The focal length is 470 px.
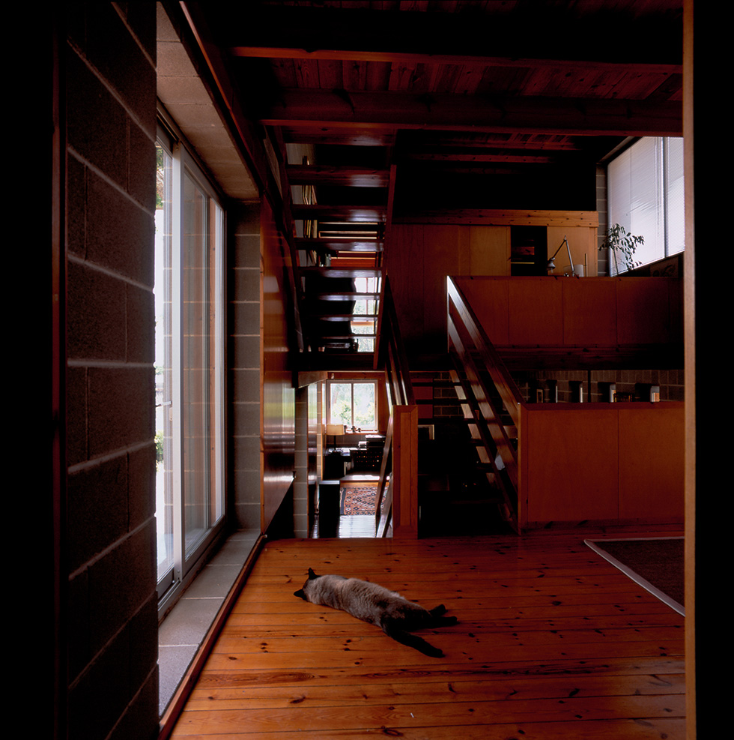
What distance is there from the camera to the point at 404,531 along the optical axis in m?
3.52

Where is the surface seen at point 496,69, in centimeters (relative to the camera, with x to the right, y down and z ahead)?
(76, -176, 278)

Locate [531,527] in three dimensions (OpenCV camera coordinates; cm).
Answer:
(127, 122, 367)

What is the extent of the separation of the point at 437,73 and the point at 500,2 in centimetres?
69

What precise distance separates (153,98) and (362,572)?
2.62m

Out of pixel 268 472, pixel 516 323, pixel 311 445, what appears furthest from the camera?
pixel 311 445

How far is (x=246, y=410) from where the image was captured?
344 cm

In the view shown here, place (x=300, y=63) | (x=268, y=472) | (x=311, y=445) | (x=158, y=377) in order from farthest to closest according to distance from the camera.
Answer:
(x=311, y=445) > (x=268, y=472) > (x=300, y=63) > (x=158, y=377)

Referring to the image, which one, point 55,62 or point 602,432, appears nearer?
point 55,62

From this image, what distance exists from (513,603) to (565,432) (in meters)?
1.58

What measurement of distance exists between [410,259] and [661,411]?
4.81m

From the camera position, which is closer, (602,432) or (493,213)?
(602,432)

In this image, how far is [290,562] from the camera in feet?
10.2

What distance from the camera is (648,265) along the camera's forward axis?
7.17 m

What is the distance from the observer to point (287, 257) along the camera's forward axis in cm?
444

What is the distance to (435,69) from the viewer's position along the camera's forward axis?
110 inches

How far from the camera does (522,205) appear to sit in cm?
852

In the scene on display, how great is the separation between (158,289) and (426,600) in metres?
2.11

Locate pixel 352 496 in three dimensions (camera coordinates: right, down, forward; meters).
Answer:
(-0.35, 3.02, 11.30)

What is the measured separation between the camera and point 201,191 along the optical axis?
9.68 ft

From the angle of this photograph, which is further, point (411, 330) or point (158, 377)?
point (411, 330)

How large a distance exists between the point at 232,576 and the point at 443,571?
4.17 feet

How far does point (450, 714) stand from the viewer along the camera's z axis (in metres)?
1.71
